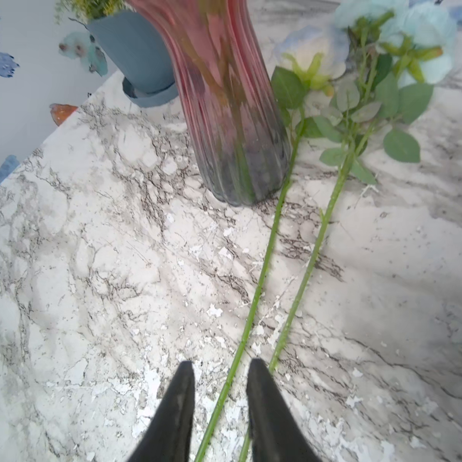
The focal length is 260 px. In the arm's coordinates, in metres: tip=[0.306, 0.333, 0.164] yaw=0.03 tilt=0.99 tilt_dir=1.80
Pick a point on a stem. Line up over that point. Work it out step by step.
Stem: pixel (287, 181)
Going straight down, the gripper lands at: (265, 379)
Offset right in the picture ≈ 0.043 m
Offset up in the picture ≈ 0.188 m
Picture right, in the arm's axes = (cos(yaw), sin(yaw)) = (cos(0.03), sin(0.03)) = (1.000, 0.030)
Picture up, in the arm's axes = (-sin(yaw), cos(yaw)) = (-0.030, 1.000)
Move = offset right × picture right + offset up × picture up = 0.043 × (1.000, 0.030) + 0.188 × (-0.030, 1.000) = (0.037, 0.189) m
Target = tip + move = (0.306, 0.333) + (0.037, 0.189) = (0.343, 0.522) m
Length of the move = √(0.037² + 0.189²) = 0.193 m
Lined up already (within 0.02 m)? 0.193 ≥ 0.02, so no
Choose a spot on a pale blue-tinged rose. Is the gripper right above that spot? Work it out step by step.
Pale blue-tinged rose: pixel (313, 41)
Going straight down, the gripper lands at: (265, 379)
Offset right in the picture ≈ 0.091 m
Offset up in the picture ≈ 0.323 m
Picture right, in the arm's axes = (cos(yaw), sin(yaw)) = (cos(0.03), sin(0.03)) = (1.000, 0.030)
Picture up, in the arm's axes = (-sin(yaw), cos(yaw)) = (-0.030, 1.000)
Move = offset right × picture right + offset up × picture up = 0.091 × (1.000, 0.030) + 0.323 × (-0.030, 1.000) = (0.081, 0.326) m
Target = tip + move = (0.306, 0.333) + (0.081, 0.326) = (0.387, 0.659) m
Length of the move = √(0.081² + 0.326²) = 0.336 m
Lined up (within 0.02 m)? 0.336 ≥ 0.02, so no
